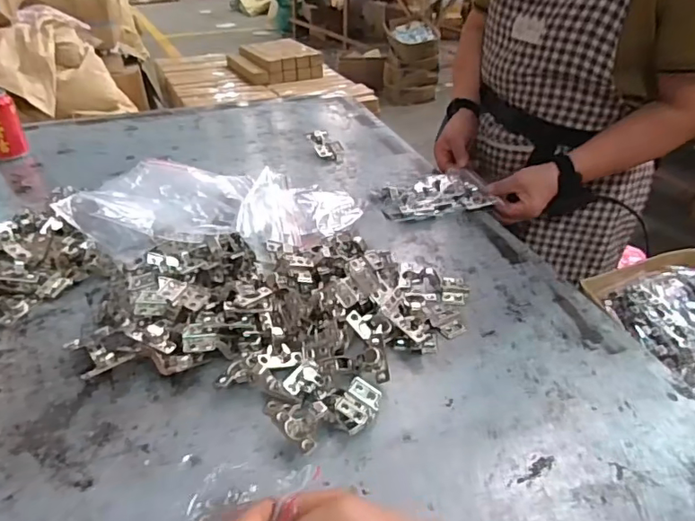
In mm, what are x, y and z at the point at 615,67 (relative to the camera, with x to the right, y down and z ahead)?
(384, -276, 756)

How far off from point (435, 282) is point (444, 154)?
0.356 metres

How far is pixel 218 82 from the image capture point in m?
2.768

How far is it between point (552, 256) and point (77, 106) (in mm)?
1963

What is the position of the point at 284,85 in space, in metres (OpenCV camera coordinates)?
(-0.316, -0.871, 2.634)

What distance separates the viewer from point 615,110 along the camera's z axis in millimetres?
790

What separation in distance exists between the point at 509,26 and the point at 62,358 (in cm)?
77.5

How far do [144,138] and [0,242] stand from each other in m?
0.416

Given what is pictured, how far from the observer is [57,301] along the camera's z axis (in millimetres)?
649

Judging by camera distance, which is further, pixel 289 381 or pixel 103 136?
pixel 103 136

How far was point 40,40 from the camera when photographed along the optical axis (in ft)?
6.472

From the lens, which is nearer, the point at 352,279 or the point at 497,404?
the point at 497,404

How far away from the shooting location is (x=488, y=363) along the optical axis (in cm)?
54.9

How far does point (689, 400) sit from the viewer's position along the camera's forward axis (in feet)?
1.680

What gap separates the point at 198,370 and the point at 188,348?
3.5 centimetres

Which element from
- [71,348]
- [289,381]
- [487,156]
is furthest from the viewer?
[487,156]

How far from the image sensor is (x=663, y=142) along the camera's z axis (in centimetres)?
79.4

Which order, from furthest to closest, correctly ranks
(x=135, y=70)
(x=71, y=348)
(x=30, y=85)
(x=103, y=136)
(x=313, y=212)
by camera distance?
(x=135, y=70) → (x=30, y=85) → (x=103, y=136) → (x=313, y=212) → (x=71, y=348)

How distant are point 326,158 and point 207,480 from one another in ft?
2.162

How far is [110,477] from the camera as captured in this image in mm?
449

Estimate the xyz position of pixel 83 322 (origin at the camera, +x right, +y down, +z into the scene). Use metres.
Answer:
(-0.308, 0.072, 0.616)

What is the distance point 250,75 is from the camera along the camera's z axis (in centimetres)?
266.4

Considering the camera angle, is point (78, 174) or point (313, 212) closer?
point (313, 212)
